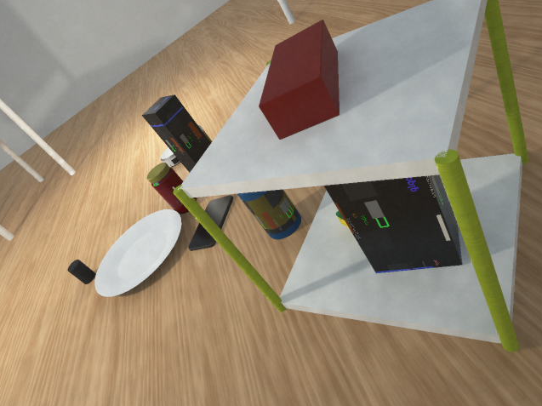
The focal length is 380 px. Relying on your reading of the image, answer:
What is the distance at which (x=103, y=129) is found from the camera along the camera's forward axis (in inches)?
79.93

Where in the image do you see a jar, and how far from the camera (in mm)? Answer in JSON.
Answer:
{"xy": [166, 185], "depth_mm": 845}

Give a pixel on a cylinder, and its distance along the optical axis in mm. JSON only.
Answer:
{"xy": [82, 271], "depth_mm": 883}

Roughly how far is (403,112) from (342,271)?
27.6 centimetres

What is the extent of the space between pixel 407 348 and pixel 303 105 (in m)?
0.286

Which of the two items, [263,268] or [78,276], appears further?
[78,276]

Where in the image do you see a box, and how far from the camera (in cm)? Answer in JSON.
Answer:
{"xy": [177, 130], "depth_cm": 91.3}

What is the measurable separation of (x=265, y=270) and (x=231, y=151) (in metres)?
0.271

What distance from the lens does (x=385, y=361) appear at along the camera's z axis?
435 millimetres

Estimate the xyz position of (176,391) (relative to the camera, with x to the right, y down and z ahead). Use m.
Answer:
(-0.136, 0.270, 0.544)

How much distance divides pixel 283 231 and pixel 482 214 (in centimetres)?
28.8

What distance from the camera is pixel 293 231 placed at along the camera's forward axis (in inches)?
25.89

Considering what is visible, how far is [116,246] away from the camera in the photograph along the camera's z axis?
3.044 feet

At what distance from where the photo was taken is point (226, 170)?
0.392 metres

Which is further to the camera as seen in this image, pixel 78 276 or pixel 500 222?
pixel 78 276

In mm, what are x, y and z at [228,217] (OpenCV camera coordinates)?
(-89, 30, 795)

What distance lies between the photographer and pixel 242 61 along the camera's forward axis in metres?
1.552

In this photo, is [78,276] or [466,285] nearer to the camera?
[466,285]

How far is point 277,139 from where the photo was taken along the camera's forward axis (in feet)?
1.259

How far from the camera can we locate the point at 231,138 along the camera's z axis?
0.444 metres
